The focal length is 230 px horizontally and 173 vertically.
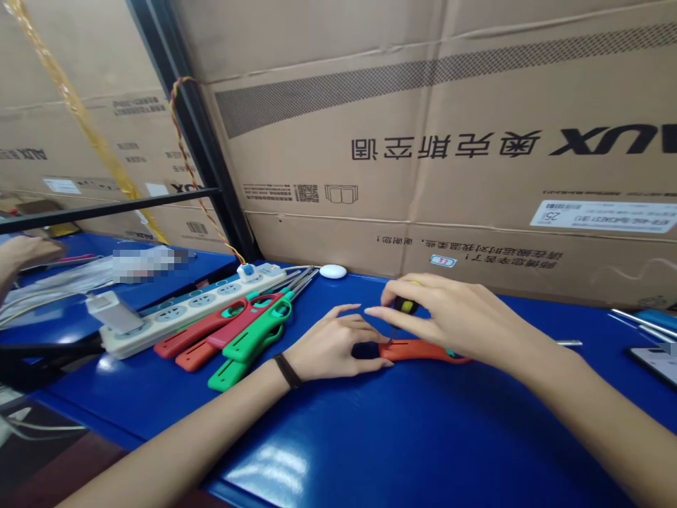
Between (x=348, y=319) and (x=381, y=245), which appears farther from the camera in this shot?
(x=381, y=245)

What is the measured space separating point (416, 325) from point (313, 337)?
0.130 meters

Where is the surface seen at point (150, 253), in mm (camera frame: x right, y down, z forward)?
(-515, -2, 652)

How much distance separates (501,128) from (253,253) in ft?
1.826

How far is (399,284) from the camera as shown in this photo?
19.7 centimetres

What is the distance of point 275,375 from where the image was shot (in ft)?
0.766

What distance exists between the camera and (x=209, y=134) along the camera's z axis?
0.410 meters

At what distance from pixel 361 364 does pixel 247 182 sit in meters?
0.454

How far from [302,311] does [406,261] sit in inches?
9.18

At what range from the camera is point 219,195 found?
47.0cm

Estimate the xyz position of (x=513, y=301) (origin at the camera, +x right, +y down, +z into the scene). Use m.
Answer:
(0.327, 0.118, 0.405)

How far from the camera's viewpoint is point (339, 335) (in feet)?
0.825

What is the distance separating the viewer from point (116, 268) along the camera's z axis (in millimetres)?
573

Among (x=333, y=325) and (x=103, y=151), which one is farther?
(x=103, y=151)

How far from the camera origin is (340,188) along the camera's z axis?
0.388m

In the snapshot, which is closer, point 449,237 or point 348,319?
point 348,319

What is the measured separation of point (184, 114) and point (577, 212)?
0.627 metres

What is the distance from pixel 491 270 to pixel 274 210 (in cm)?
44.4

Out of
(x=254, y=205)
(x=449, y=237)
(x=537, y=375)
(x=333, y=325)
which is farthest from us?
(x=254, y=205)

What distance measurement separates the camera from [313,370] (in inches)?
9.49

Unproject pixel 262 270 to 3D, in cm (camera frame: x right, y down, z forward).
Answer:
(-15.8, 4.5, 48.1)

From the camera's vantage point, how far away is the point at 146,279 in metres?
0.539

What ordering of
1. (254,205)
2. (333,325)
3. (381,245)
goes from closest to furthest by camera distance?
(333,325) < (381,245) < (254,205)
